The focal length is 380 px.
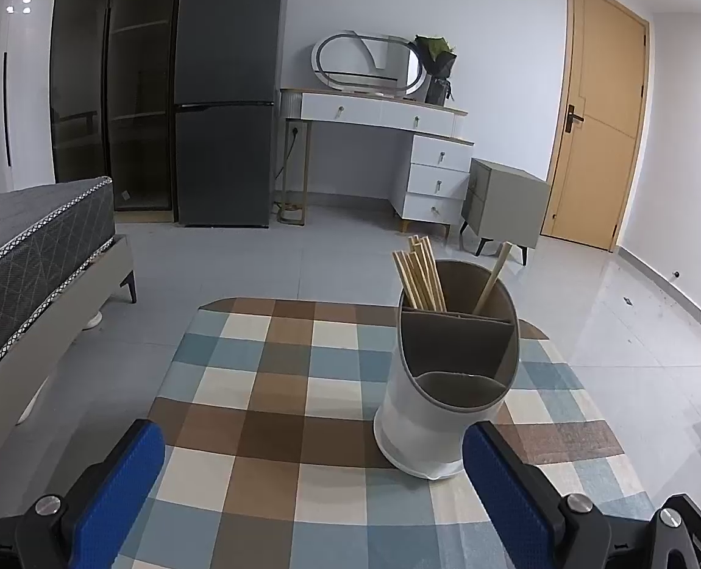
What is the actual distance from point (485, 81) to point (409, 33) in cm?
56.7

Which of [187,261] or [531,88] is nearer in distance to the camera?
[187,261]

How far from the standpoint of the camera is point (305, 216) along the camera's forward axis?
210.8 cm

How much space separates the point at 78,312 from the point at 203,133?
1.157 meters

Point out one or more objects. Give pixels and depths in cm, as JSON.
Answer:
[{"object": "utensil holder", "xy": [444, 382], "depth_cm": 29.6}, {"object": "wooden door", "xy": [599, 115], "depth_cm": 219.5}, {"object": "white dressing table", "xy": [386, 120], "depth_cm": 174.0}, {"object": "dark fridge", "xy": [228, 91], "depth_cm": 152.8}, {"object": "single wooden stick", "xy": [490, 281], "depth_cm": 33.5}]

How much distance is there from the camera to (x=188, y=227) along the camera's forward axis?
71.84 inches

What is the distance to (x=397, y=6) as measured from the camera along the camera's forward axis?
1.810 meters

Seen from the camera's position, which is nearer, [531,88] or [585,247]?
[531,88]

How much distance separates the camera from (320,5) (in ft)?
5.845

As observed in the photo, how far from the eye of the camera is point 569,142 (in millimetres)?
2291

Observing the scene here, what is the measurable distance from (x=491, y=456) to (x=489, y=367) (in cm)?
26.5

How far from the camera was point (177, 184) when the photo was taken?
170.7 cm

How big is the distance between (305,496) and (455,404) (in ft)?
0.505

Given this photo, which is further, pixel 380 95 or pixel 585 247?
pixel 585 247

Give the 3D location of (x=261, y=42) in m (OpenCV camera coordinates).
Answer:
(-0.372, -1.132, 1.440)

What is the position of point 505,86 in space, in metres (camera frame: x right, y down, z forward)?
(1.039, -1.318, 2.090)

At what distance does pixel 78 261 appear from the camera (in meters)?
0.804

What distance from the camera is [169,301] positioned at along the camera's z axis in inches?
46.53
